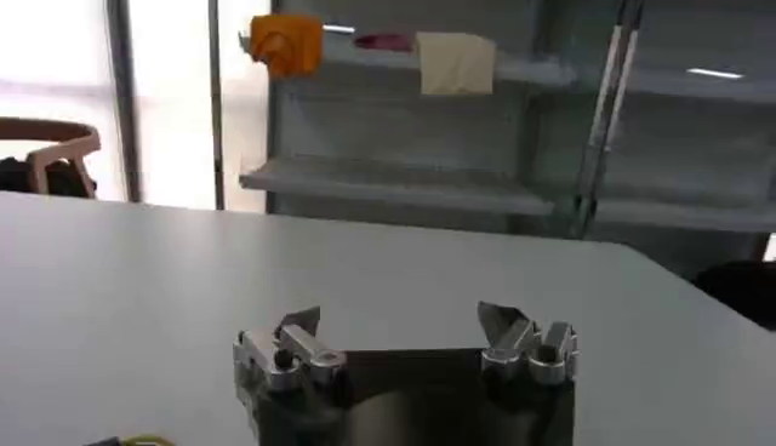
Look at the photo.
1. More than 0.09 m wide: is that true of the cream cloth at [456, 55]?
Yes
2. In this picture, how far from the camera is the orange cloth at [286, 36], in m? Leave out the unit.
1.025
